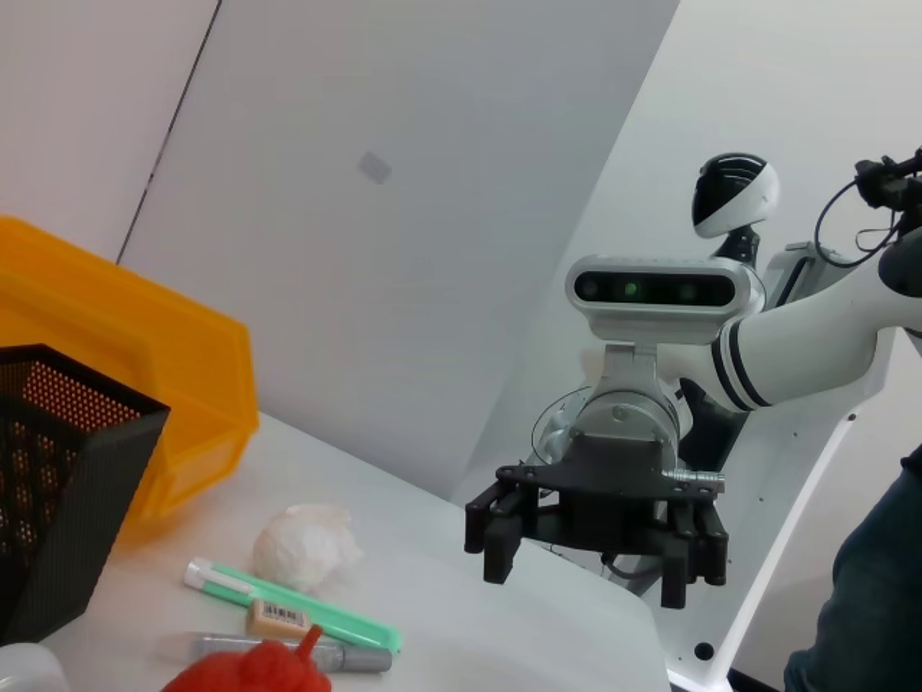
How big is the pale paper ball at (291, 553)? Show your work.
Actual size ≈ 6.8 cm
Opposite edges: (257, 576), (349, 517)
Size in the image = √((349 − 257)² + (576 − 517)²) = 109 px
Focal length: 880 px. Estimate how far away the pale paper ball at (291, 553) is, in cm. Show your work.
Depth = focal length × actual size / size in the image = 880 × 6.8 / 109 = 54.9 cm
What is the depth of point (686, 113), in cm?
252.5
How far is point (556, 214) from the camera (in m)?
0.835
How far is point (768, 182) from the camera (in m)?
2.076
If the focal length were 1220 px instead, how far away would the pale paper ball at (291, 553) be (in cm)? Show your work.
Depth = focal length × actual size / size in the image = 1220 × 6.8 / 109 = 76.1 cm
